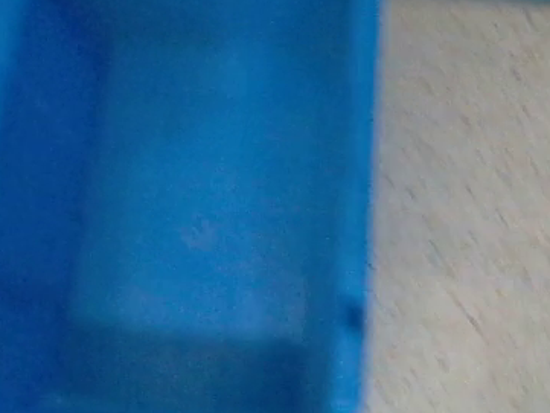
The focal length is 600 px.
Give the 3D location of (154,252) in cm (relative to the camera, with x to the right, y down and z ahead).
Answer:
(-6.4, 2.4, 31.3)

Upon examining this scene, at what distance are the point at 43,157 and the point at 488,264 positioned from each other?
0.227 meters

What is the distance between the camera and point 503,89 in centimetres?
34.2

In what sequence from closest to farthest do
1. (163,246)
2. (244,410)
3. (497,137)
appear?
(244,410), (163,246), (497,137)

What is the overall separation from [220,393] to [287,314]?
0.052m

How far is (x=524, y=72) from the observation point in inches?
13.56

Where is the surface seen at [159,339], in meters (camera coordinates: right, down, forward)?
(-0.060, 0.068, 0.302)

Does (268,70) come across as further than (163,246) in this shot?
Yes

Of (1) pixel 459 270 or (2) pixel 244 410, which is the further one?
(1) pixel 459 270

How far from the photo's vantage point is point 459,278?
315 millimetres

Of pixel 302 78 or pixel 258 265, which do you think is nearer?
pixel 258 265

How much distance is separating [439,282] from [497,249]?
0.035 m

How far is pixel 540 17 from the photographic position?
353mm

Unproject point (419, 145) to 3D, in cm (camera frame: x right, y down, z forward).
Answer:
(7.8, -3.3, 33.3)

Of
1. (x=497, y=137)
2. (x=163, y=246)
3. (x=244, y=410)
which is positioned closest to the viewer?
(x=244, y=410)

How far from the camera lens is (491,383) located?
30.1cm

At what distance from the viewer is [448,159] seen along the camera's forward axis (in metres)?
0.331

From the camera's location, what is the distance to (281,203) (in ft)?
1.050

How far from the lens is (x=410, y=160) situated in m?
0.331

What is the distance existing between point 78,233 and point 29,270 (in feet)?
0.191

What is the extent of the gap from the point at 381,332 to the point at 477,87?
14.7 centimetres

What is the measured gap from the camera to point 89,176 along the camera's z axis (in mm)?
321

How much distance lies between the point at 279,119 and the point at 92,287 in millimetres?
136
